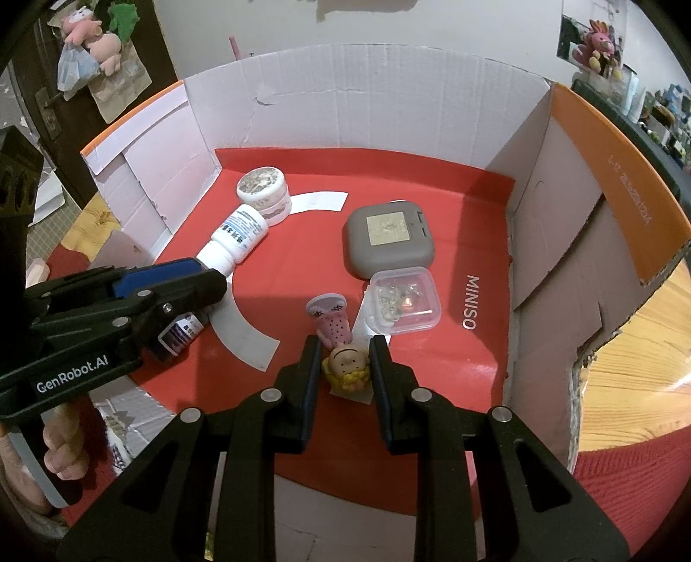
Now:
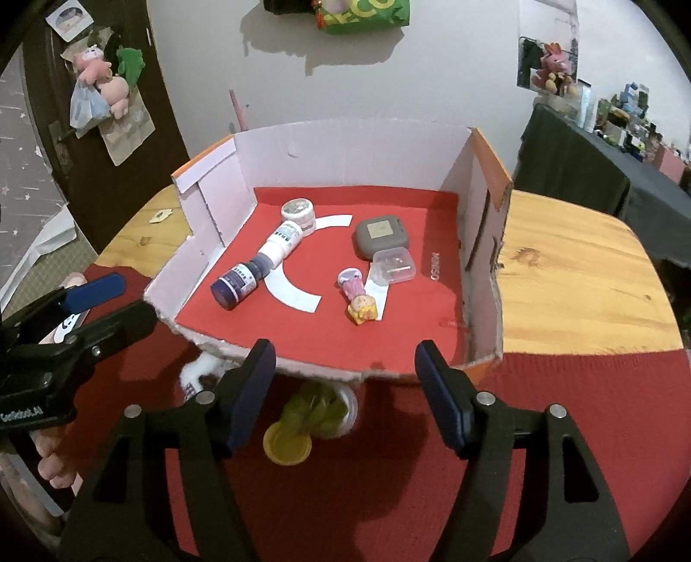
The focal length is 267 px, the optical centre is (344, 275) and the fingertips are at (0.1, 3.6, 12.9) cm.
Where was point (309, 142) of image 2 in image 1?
[287, 81]
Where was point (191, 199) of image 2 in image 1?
[115, 179]
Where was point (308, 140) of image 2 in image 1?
[285, 79]
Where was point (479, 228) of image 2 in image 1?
[560, 259]
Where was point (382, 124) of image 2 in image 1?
[402, 54]
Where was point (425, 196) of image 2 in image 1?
[462, 174]
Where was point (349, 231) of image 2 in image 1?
[340, 220]
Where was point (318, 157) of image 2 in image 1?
[298, 105]
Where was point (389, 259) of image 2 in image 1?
[398, 285]
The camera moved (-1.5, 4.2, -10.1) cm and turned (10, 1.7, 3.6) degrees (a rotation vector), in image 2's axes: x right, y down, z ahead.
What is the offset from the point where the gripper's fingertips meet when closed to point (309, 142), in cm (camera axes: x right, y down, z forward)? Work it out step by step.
Match in image 1: (287, 81)
Lens distortion: too large to triangulate
Depth by eye ≈ 27.0 cm
Right of the camera ≈ -3.9 cm
Down from the camera ≈ -14.9 cm
Offset = (right, down, depth) − fingertips = (-3.9, -14.9, 27.0) − (0.1, 3.6, 12.9) = (-4.0, -18.5, 14.1) cm
Between the fingers? no
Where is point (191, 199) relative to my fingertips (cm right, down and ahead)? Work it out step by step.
Match in image 1: (115, 179)
Lens distortion: too large to triangulate
Depth by eye ≈ 23.6 cm
Right of the camera ≈ -15.8 cm
Down from the camera ≈ -7.9 cm
Offset = (right, down, depth) − fingertips = (-15.8, -7.9, 23.6) − (0.1, 3.6, 12.9) = (-15.9, -11.5, 10.7) cm
Between the fingers? no
